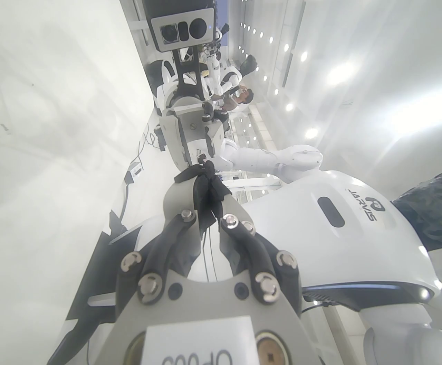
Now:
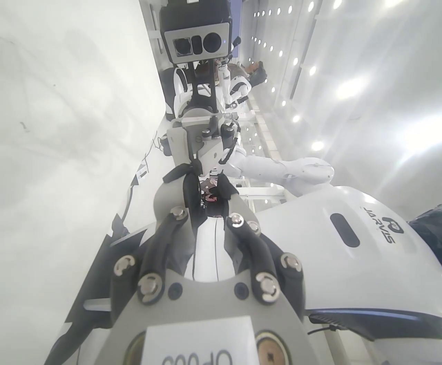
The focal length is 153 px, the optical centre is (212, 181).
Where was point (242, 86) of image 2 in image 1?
[233, 76]
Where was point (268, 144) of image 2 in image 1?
[262, 134]
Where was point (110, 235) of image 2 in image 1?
[108, 233]
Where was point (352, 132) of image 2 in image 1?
[344, 118]
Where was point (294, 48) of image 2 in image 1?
[284, 33]
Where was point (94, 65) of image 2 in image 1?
[74, 60]
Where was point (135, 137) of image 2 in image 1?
[124, 133]
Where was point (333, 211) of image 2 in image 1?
[320, 195]
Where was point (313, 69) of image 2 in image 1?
[304, 55]
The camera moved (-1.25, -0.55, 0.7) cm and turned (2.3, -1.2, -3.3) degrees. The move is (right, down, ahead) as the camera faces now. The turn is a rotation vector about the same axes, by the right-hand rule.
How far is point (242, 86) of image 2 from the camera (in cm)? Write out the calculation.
Match in image 1: (233, 76)
Lens distortion: small
Corrected for the turn = (233, 76) rotated by (-2.3, 1.2, 3.3) degrees = (241, 86)
Shift in x = 241 - 242 = -1 px, too small to triangulate
Depth ≈ 208.9 cm
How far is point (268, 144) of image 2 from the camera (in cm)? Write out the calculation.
Match in image 1: (262, 134)
Lens distortion: small
Corrected for the turn = (262, 134) rotated by (-2.3, 1.2, 3.3) degrees = (267, 143)
Shift in x = 267 - 268 = -1 px, too small to triangulate
Depth ≈ 572.0 cm
